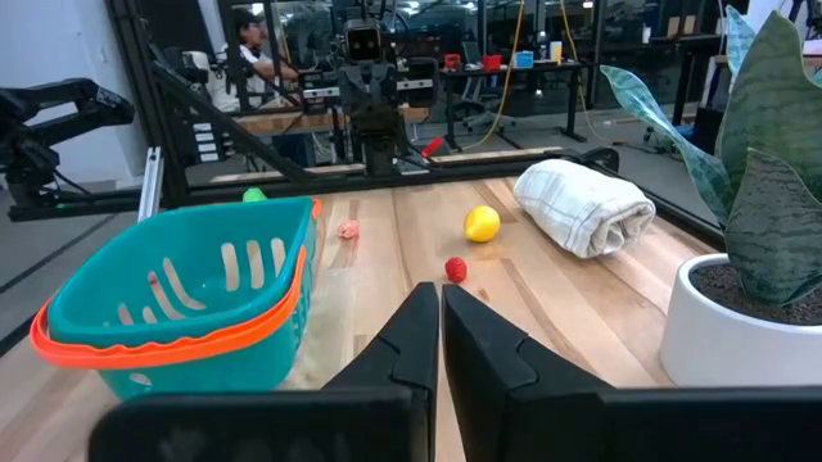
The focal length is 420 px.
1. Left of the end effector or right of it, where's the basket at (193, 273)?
left
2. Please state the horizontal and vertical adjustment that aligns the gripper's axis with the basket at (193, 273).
23.7 cm left / 13.9 cm down
